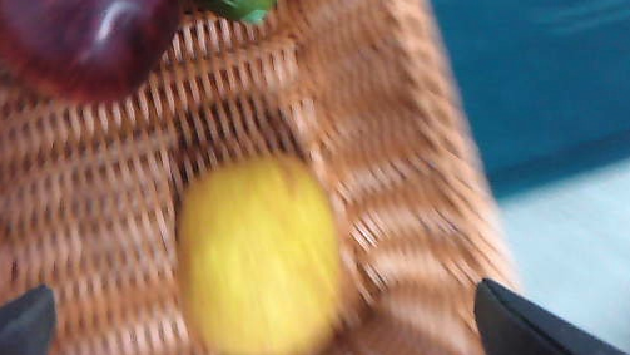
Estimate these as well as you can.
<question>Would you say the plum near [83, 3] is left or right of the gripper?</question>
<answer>left</answer>
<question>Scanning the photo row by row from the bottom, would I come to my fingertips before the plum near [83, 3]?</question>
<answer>yes</answer>
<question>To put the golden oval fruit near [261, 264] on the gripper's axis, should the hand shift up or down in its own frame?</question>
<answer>down</answer>
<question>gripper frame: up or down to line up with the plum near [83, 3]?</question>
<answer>up</answer>
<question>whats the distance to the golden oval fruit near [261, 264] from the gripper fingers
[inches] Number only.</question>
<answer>2.1</answer>
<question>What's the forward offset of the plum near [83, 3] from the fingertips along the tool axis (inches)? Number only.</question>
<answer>2.6</answer>
